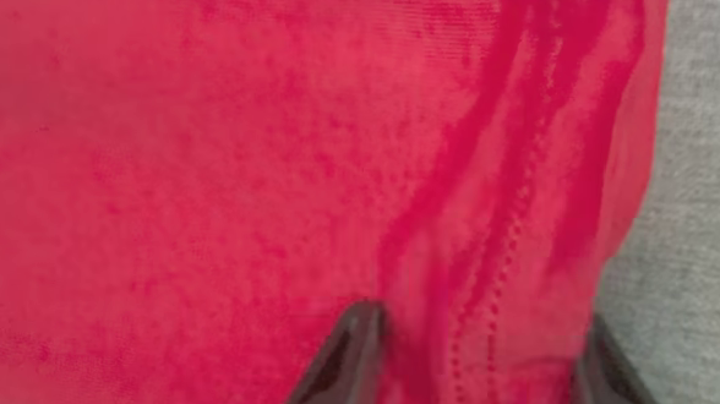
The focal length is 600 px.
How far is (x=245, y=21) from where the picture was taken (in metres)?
0.111

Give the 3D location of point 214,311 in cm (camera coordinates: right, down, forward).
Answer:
(-2.7, 2.1, 11.5)

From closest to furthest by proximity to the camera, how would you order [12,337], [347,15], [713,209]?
[713,209] → [347,15] → [12,337]

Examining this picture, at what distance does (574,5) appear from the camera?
88mm

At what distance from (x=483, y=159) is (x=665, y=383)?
45 mm

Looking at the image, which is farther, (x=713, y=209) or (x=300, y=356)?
(x=300, y=356)

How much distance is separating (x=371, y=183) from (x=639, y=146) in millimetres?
43

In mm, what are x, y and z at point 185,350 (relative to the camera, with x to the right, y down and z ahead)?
(-33, 28, 118)

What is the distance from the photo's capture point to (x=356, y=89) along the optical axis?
0.339ft

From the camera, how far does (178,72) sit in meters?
0.116

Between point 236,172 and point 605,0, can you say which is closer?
point 605,0

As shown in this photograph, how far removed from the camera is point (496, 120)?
3.69 inches

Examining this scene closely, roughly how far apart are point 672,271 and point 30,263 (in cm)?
12.1

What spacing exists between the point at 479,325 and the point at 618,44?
0.153 feet

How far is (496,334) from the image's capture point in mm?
91

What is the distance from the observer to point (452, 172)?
9.7cm

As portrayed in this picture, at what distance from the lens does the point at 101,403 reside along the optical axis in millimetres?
126

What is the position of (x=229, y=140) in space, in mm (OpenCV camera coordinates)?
(-23, -11, 113)

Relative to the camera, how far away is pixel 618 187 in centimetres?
8.7

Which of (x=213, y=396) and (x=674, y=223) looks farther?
(x=213, y=396)

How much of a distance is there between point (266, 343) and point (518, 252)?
0.162 feet

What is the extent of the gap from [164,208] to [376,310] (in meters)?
0.046

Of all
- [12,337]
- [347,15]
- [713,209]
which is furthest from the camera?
[12,337]
